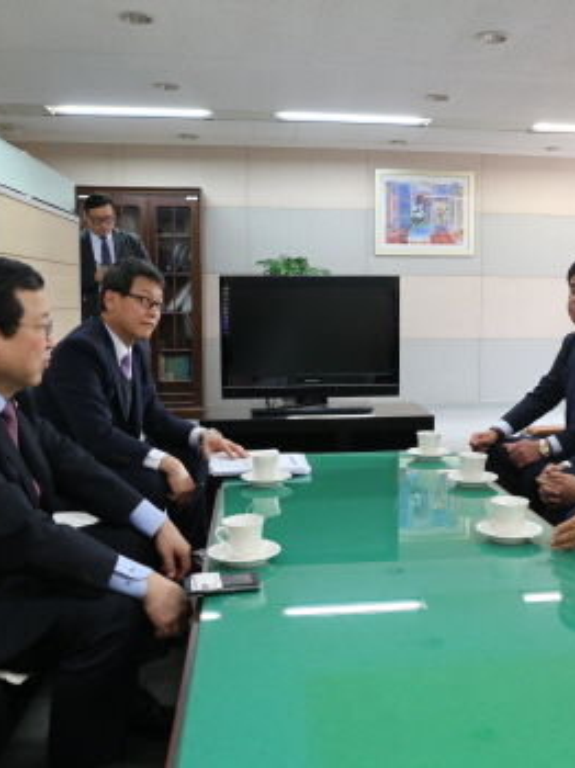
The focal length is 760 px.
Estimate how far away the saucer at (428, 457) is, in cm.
247.7
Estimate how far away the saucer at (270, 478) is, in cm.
208.8
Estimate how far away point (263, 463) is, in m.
2.094
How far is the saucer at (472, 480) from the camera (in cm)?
208.0
